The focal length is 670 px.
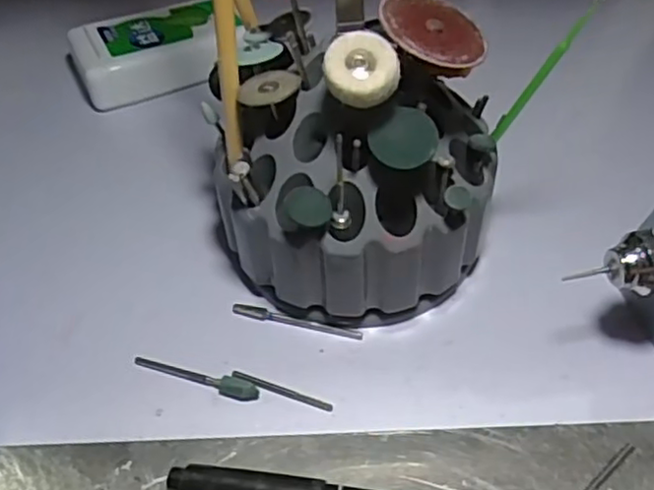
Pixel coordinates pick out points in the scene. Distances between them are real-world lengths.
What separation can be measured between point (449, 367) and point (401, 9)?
12.0cm

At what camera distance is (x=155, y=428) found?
222mm

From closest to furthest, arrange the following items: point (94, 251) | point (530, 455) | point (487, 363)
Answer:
1. point (530, 455)
2. point (487, 363)
3. point (94, 251)

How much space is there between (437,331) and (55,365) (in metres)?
0.137

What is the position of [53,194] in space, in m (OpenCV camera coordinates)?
(-0.124, -0.023, 0.309)

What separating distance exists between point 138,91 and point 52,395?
0.524ft

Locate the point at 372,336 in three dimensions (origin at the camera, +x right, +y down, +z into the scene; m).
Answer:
(0.017, 0.033, 0.244)

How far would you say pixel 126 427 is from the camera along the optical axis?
0.731ft

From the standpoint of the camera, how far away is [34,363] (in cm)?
24.1

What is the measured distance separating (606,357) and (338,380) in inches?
3.75

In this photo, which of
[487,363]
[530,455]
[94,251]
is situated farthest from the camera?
[94,251]

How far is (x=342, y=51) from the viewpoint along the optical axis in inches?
7.60

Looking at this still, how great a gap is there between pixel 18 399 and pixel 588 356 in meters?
0.198

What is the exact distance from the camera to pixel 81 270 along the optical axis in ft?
0.902

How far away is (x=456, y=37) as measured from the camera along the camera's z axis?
20.0 centimetres

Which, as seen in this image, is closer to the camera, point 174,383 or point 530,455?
point 530,455

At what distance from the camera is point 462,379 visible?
22.9 cm

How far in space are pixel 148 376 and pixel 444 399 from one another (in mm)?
103

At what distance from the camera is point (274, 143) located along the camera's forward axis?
0.730ft

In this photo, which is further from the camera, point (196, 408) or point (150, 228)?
point (150, 228)

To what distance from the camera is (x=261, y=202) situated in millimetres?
223

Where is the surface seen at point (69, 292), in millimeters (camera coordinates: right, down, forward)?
(-101, 19, 265)

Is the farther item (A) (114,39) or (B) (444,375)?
(A) (114,39)
